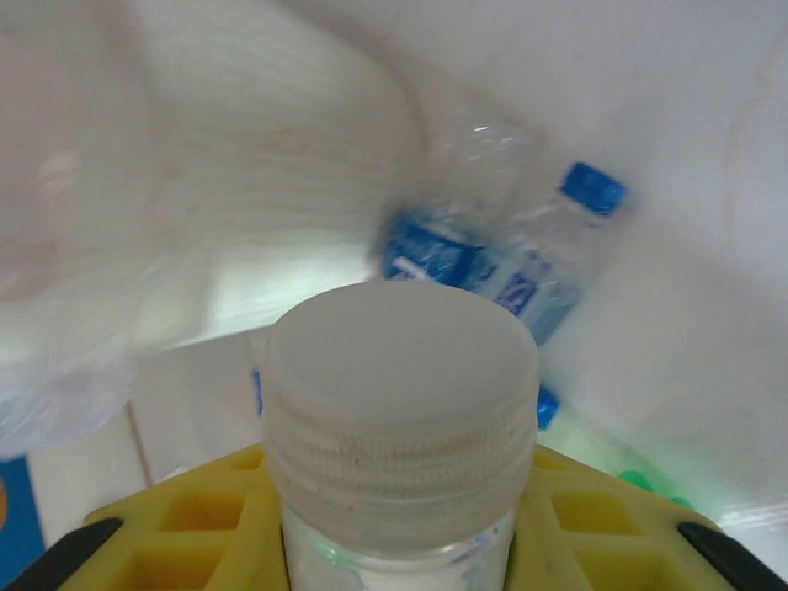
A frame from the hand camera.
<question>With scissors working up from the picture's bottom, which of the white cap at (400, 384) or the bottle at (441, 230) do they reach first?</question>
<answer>the white cap</answer>
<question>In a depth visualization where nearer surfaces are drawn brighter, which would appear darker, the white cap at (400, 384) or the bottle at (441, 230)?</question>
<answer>the bottle</answer>
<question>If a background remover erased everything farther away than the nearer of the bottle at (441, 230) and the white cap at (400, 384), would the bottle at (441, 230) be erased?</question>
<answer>yes</answer>
